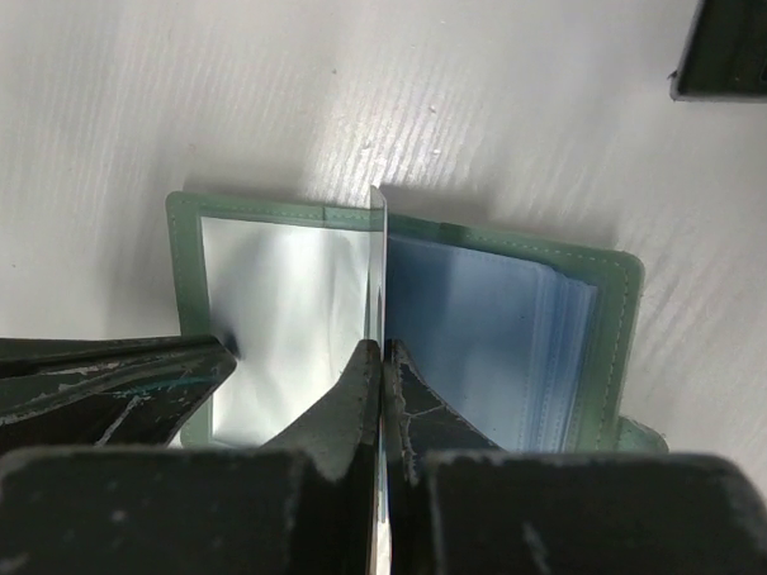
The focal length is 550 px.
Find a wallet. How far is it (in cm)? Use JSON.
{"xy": [306, 279], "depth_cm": 18.7}
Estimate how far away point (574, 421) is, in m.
0.171
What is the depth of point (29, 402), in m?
0.140
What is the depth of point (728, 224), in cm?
14.8
